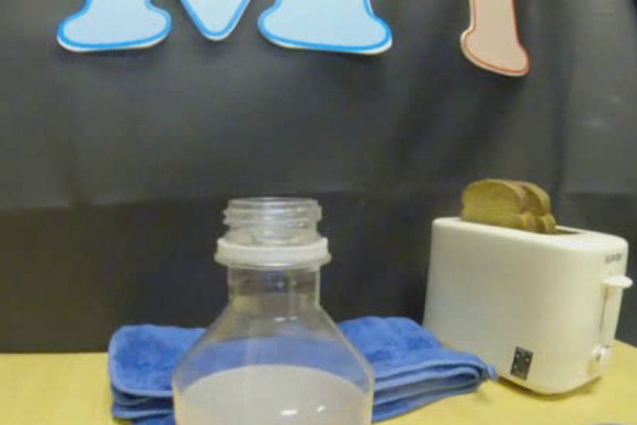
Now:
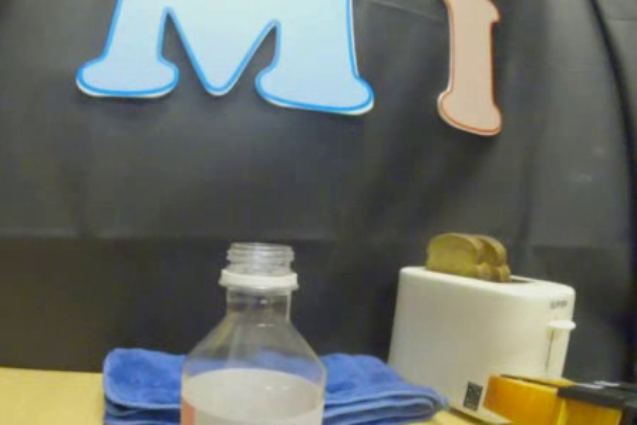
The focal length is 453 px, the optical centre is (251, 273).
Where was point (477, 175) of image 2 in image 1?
[508, 119]
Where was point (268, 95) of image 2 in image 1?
[273, 37]
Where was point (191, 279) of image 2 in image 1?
[202, 244]
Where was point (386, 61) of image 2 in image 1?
out of view
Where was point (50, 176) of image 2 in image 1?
[38, 143]
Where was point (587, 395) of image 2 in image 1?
moved
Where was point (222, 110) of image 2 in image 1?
[223, 56]
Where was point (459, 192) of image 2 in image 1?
[492, 136]
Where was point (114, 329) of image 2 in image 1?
[123, 302]
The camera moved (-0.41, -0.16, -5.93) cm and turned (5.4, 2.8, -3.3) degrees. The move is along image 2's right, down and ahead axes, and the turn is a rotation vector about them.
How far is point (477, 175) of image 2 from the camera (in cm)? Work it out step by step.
Match in image 1: (508, 119)
Lens distortion: too large to triangulate
Depth by eye ~ 64.4 cm
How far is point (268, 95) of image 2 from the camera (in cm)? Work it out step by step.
Match in image 1: (273, 37)
Lens distortion: too large to triangulate
Depth by eye ~ 56.3 cm
